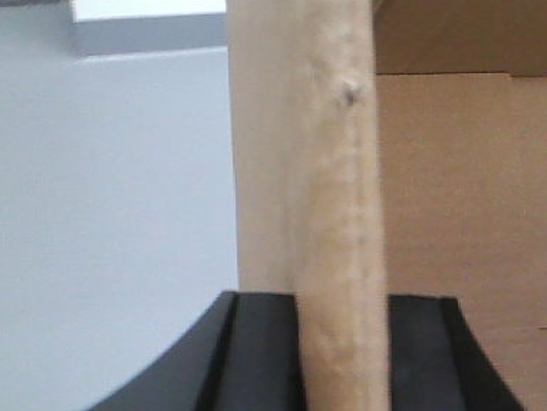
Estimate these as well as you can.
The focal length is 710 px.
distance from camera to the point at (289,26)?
10.8 cm
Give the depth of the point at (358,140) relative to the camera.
8.8 cm
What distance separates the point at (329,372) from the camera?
8.6 cm
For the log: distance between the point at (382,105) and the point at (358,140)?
27.0 cm
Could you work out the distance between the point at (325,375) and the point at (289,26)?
5.2 cm
